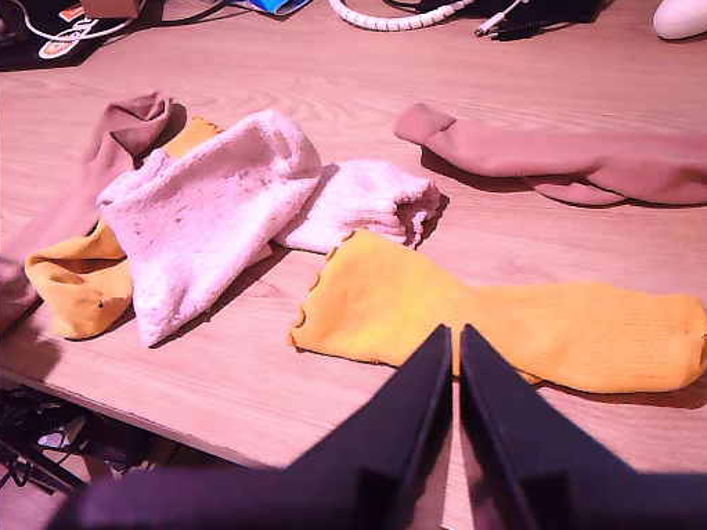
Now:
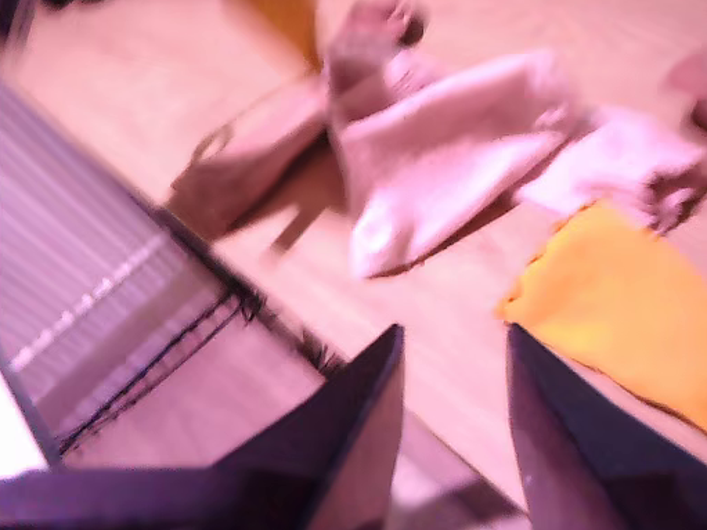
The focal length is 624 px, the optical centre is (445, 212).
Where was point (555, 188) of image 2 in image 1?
[319, 230]
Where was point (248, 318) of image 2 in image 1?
[21, 481]
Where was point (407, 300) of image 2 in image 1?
[202, 354]
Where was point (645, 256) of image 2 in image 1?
[398, 264]
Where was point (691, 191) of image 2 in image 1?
[426, 213]
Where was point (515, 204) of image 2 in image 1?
[291, 252]
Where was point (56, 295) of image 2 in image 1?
out of view
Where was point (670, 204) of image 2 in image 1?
[412, 225]
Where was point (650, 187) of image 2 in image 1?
[394, 214]
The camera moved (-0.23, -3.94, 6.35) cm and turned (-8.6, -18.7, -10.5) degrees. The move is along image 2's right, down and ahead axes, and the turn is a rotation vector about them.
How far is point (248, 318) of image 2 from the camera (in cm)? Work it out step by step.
Same point in image 1: (21, 481)
Lens distortion: small
Corrected for the turn = (21, 481) rotated by (8.6, 18.7, 10.5) degrees = (257, 296)
Parallax in y = 296 - 318 = -22 px
Pixels from centre = 296 - 212 = 84 px
Depth = (focal length * move down - pixels from centre * move ahead) / parallax = (624 * (-3.94) - 84 * 6.35) / (-22) = (-2458.56 - 533.4) / (-22) = -2991.96 / (-22) = 136.0 cm
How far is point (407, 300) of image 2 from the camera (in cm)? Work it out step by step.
Same point in image 1: (202, 354)
Lens distortion: small
Corrected for the turn = (202, 354) rotated by (8.6, 18.7, 10.5) degrees = (407, 227)
Parallax in y = 227 - 300 = -73 px
Pixels from centre = 227 - 212 = 15 px
Depth = (focal length * move down - pixels from centre * move ahead) / parallax = (624 * (-3.94) - 15 * 6.35) / (-73) = (-2458.56 - 95.25) / (-73) = -2553.81 / (-73) = 35.0 cm
